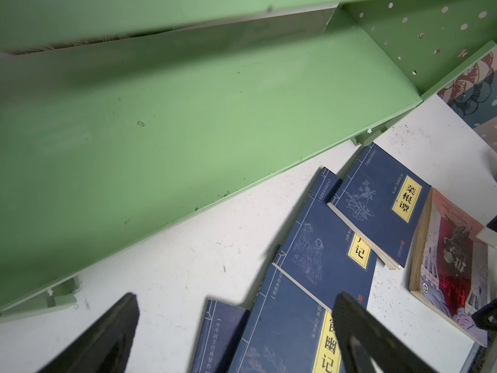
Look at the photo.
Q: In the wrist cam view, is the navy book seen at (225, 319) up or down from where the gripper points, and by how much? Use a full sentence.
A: From the hand camera's perspective, the navy book seen at (225, 319) is offset from the gripper centerline by 15.9 cm down.
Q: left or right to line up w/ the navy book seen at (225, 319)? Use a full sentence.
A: Measured against the claw, the navy book seen at (225, 319) lies left.
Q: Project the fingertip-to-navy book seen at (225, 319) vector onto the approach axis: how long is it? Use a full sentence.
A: The axial distance from the jaws to the navy book seen at (225, 319) is 9.0 cm.
